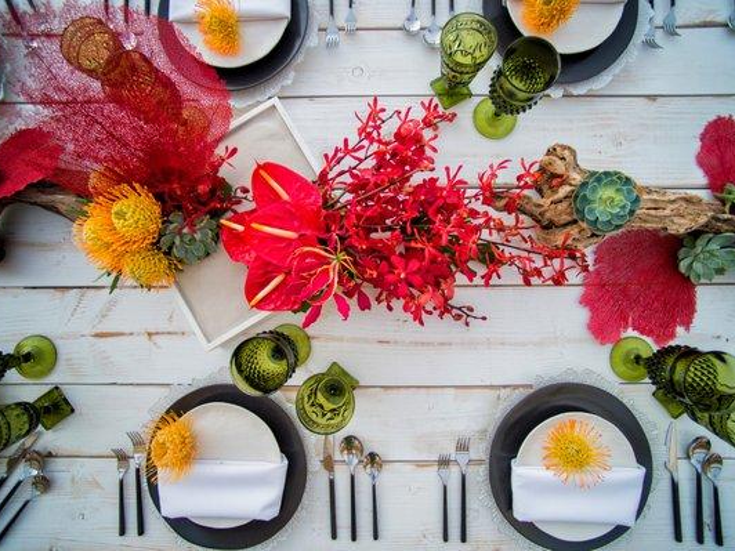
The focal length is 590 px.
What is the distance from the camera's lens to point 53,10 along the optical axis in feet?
3.85

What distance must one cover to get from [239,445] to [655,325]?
89 cm

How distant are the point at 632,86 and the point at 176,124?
93 centimetres

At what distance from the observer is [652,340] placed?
122 cm

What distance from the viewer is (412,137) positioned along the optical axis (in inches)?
33.1

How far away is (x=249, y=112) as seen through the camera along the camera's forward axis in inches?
45.2

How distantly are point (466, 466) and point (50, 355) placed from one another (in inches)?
36.0

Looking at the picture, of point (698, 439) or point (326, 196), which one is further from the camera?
point (698, 439)

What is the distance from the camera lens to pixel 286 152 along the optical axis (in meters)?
1.15

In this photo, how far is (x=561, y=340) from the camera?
1.24 metres

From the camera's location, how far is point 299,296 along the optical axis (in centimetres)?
87

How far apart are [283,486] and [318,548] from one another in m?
0.17

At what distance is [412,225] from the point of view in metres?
0.88

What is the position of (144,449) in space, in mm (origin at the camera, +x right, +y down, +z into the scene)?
(-468, 365, 1243)

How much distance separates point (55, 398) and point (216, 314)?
0.42 meters

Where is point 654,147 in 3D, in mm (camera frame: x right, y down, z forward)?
(608, -273, 1242)

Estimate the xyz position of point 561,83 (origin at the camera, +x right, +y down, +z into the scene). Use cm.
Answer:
(40, -39, 120)

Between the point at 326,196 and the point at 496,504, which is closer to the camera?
the point at 326,196

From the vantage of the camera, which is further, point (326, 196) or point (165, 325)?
point (165, 325)

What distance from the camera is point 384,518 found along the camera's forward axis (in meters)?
1.25

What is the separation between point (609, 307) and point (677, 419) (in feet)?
0.89
